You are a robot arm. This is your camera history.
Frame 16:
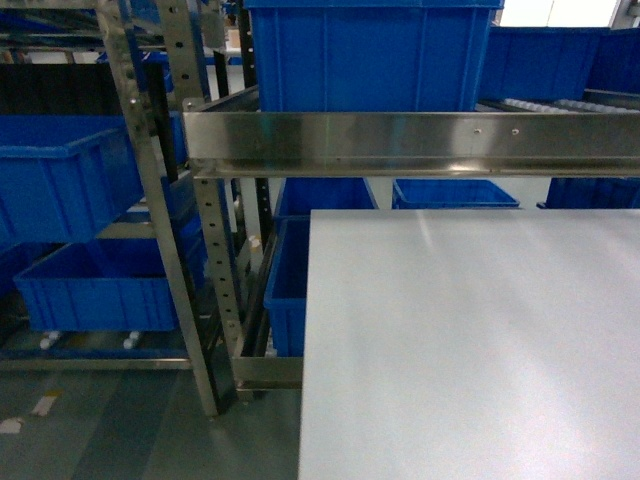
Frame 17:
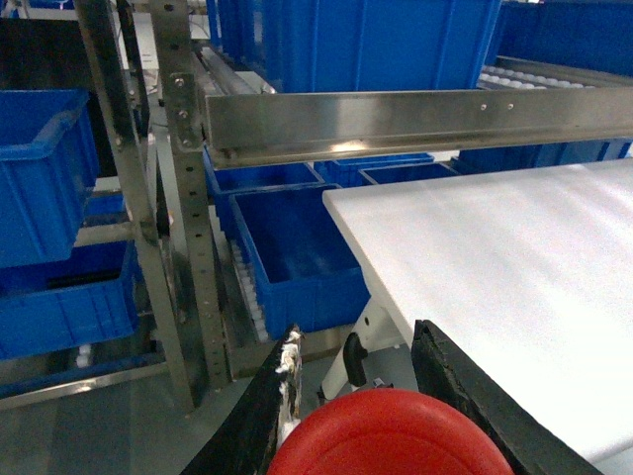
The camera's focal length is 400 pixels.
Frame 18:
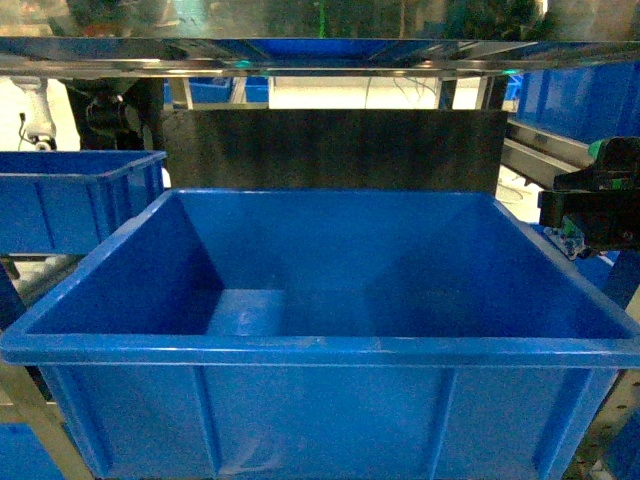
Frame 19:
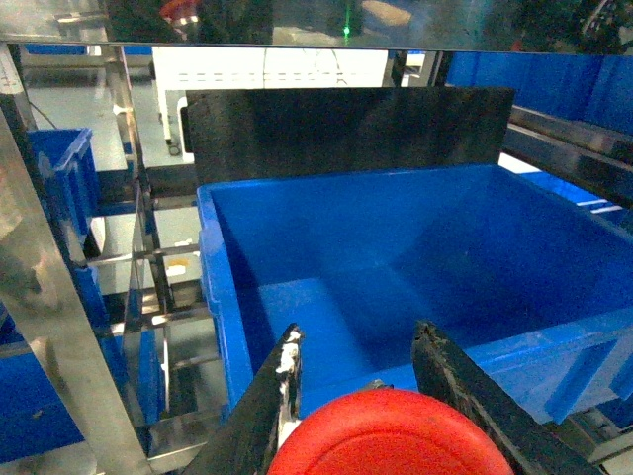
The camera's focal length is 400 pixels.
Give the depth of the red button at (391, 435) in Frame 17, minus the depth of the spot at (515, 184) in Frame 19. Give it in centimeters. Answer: -53.8 centimeters
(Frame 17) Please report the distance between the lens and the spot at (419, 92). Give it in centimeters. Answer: 58.5 centimeters
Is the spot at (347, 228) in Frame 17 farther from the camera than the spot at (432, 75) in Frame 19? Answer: no
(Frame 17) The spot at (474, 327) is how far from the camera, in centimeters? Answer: 47.7 centimeters
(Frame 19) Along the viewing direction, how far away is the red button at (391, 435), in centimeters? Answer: 6.1 centimeters
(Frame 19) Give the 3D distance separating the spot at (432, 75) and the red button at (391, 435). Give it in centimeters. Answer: 105.0 centimeters
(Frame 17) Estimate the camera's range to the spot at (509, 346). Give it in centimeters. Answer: 45.8 centimeters
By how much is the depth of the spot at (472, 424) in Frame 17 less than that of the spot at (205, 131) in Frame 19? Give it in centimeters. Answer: 41.2 centimeters
